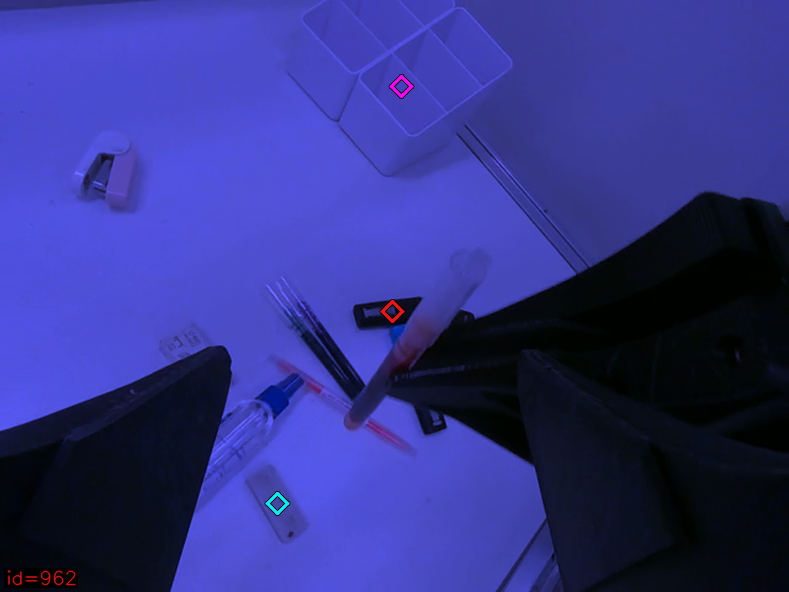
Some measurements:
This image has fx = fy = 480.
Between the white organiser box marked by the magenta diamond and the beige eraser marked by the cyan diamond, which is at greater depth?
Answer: The white organiser box
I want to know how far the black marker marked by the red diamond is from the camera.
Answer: Approx. 0.469 metres
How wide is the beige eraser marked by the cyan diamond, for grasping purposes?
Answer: Approx. 0.023 metres
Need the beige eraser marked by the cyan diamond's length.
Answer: Approx. 0.056 metres
